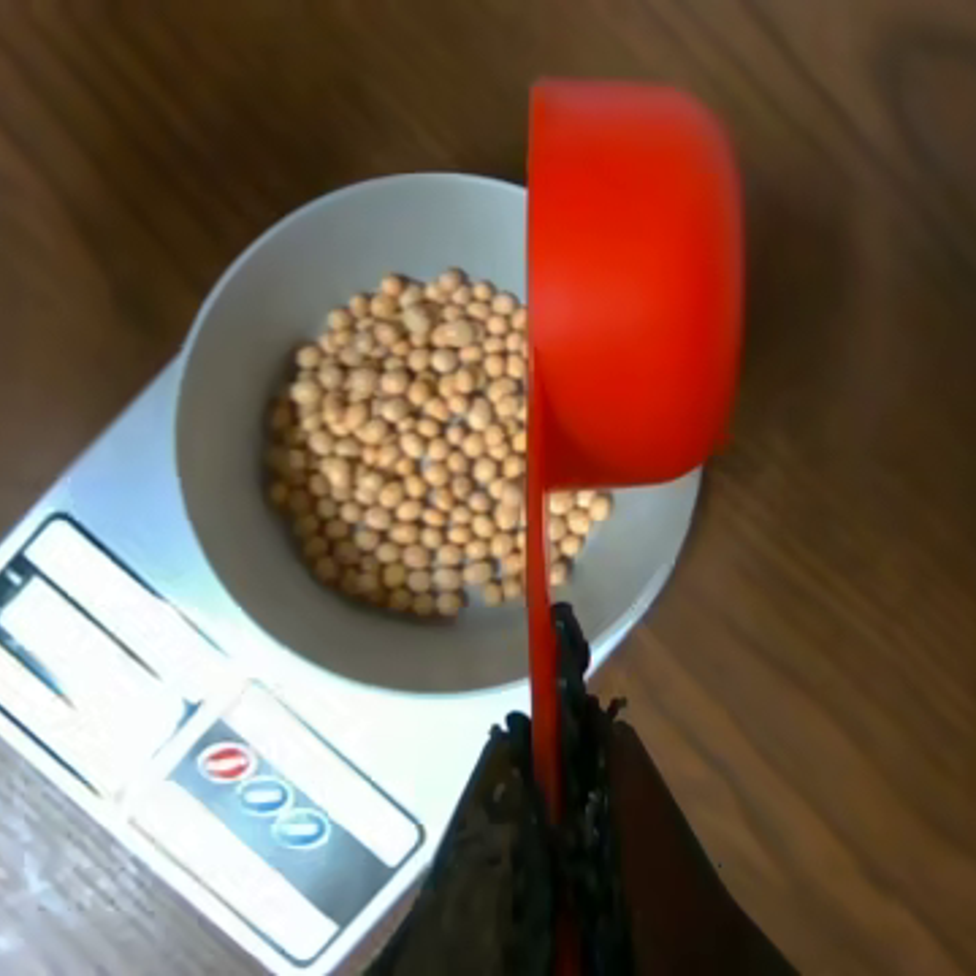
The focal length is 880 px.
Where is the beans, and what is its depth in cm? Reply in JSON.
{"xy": [399, 445], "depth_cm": 23.1}
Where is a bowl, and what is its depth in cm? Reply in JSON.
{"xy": [256, 332], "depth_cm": 21.3}
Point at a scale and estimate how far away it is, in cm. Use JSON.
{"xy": [155, 711], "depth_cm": 25.1}
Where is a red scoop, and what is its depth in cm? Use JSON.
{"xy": [633, 272], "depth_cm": 11.3}
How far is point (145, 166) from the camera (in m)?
0.280
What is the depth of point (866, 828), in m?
0.287
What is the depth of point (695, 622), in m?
0.286
